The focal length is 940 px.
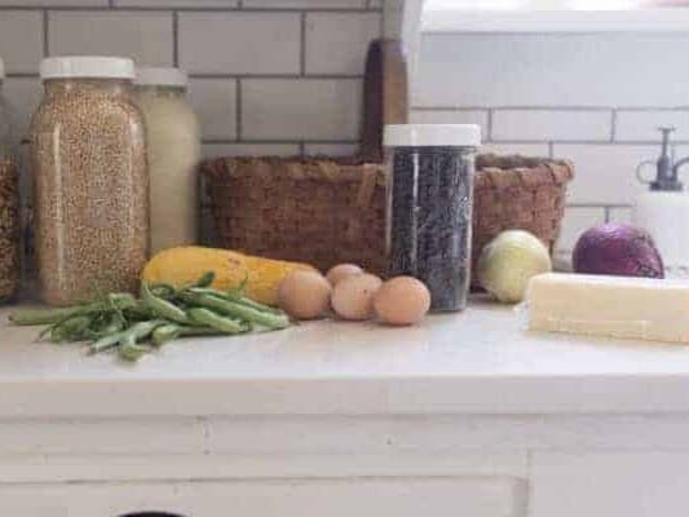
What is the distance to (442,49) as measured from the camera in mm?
1362

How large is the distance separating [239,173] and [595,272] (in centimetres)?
42

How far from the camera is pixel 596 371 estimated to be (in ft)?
2.55

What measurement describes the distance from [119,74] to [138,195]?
0.42 ft

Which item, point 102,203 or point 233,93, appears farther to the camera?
point 233,93

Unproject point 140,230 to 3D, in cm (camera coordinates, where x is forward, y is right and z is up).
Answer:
(101, -22, 3)

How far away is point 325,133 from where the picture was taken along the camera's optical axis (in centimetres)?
134

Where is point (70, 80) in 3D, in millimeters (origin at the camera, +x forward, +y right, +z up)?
(985, -287, 186)

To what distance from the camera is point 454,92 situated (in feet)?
4.49

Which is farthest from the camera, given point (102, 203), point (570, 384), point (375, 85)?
point (375, 85)

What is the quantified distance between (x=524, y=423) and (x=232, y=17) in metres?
0.76

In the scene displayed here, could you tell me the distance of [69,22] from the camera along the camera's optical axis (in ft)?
4.18

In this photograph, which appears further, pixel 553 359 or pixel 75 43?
pixel 75 43

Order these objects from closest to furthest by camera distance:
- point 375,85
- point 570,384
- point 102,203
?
point 570,384 < point 102,203 < point 375,85

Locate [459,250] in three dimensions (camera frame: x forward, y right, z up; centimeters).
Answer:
(99, 12, 1)

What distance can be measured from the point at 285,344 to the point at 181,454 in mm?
145

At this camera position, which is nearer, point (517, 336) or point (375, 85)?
point (517, 336)

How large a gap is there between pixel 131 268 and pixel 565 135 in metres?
0.70

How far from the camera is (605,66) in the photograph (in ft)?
4.53

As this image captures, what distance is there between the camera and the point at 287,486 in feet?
2.57

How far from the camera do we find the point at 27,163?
122 centimetres

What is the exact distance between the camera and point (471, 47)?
1362 millimetres

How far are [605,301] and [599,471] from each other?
0.17 meters
